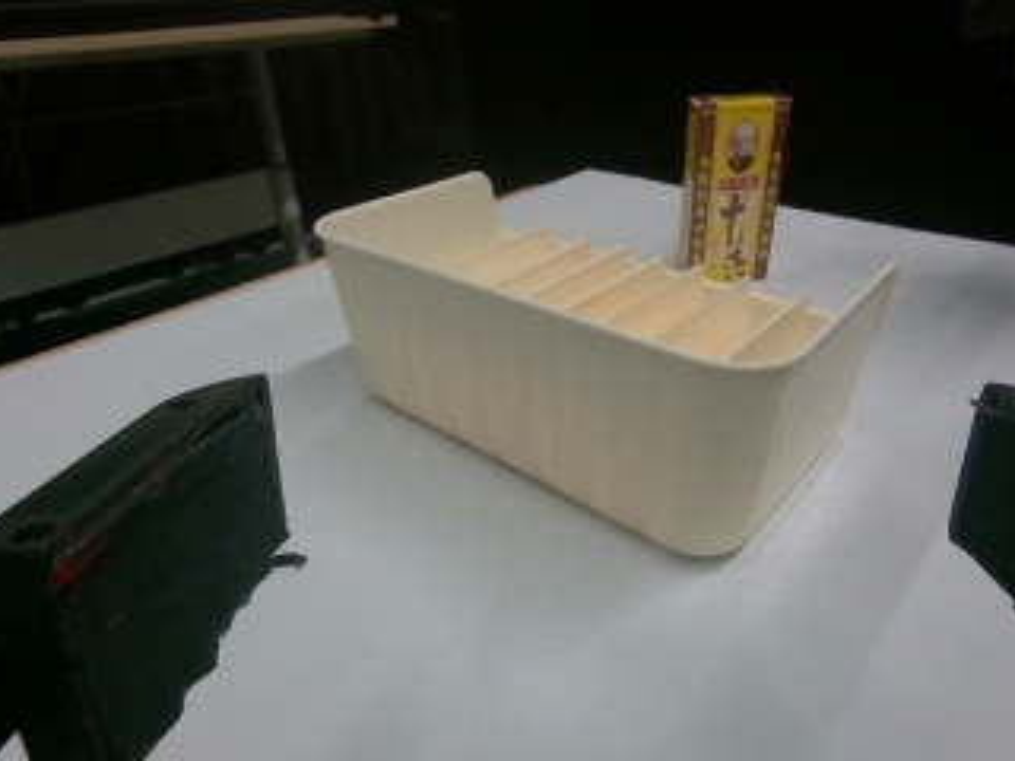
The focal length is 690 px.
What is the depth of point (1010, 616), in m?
0.23
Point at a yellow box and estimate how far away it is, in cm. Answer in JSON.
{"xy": [737, 122], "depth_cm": 42.8}
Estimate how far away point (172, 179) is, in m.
1.76
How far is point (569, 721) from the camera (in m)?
0.21
